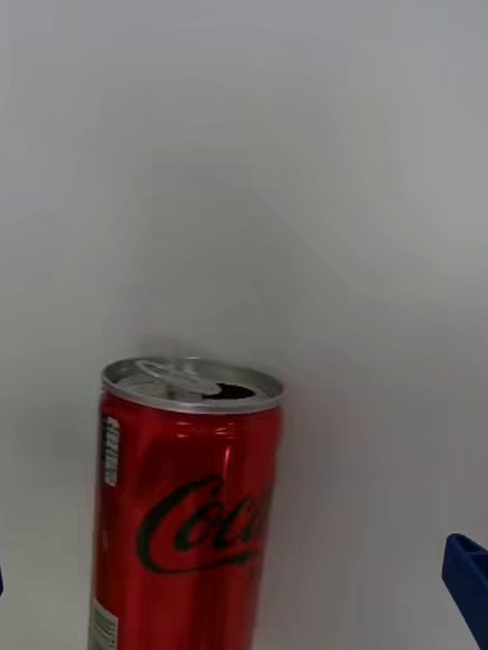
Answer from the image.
What's the z-distance of the can at pixel (183, 552) from the camera?
Close to 151 mm.

Tell me whether point (218, 393) is closer to the camera than point (95, 287).
Yes.

Could you estimate how far point (134, 474) is from the camera?
Somewhere near 151 mm.

